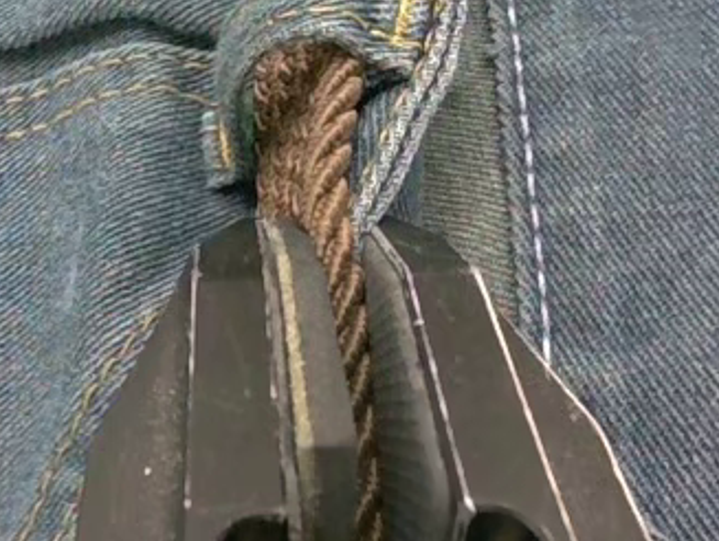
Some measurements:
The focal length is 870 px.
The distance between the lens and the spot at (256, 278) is 74 millimeters.
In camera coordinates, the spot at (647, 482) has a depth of 90 millimeters.
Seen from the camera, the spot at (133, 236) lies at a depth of 99 millimeters.
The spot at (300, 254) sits 78 millimeters from the camera.
